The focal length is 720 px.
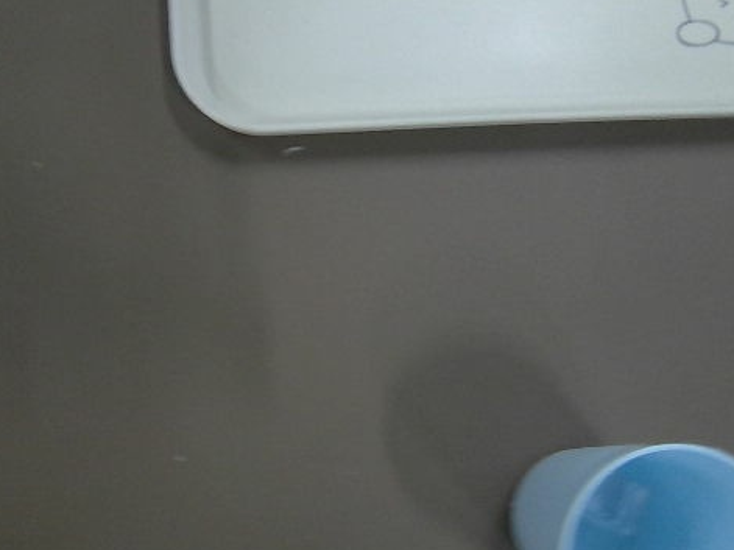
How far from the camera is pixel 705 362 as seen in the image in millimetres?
309

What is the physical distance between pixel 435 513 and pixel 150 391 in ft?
0.406

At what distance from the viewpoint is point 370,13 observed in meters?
0.313

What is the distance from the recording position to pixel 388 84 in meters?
0.309

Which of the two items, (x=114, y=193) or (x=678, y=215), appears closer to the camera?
(x=114, y=193)

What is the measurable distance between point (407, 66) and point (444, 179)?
0.051 meters

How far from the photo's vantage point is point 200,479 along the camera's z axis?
0.282 m

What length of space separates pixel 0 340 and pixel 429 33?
218 mm

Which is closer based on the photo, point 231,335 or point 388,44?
point 231,335

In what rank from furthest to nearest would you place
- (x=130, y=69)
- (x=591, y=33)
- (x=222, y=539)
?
1. (x=591, y=33)
2. (x=130, y=69)
3. (x=222, y=539)

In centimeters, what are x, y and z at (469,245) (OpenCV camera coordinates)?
(4.3, -1.2, 30.5)

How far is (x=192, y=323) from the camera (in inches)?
11.42

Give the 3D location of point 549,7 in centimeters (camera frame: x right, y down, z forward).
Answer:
(7.9, -11.7, 32.1)

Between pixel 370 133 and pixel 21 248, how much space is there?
0.150m

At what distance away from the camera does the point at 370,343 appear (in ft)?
0.971

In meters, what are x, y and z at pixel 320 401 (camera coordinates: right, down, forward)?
(-0.019, 0.051, 0.291)

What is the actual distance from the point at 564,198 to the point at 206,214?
0.151m

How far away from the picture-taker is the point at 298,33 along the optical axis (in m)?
0.308

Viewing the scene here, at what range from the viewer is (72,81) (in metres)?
0.298

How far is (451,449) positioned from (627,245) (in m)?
0.114

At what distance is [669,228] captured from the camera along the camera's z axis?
315mm

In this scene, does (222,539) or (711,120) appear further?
(711,120)

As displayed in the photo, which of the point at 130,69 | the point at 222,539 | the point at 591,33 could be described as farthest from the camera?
the point at 591,33
